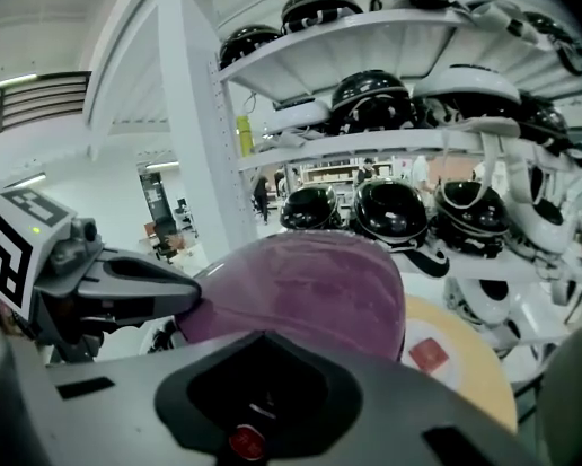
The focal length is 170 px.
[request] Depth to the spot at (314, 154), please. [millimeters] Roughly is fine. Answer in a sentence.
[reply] In camera coordinates, the spot at (314, 154) has a depth of 559 millimetres.
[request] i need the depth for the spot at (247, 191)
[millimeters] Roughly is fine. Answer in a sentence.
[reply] Along the camera's viewing axis, the spot at (247, 191) is 767 millimetres out.
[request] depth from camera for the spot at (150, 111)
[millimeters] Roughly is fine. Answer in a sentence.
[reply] From the viewpoint of this photo, the spot at (150, 111) is 1791 millimetres away.
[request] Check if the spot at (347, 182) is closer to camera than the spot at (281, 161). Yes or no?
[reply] No.
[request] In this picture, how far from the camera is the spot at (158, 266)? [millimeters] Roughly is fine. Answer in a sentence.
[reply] The picture puts the spot at (158, 266) at a depth of 132 millimetres.
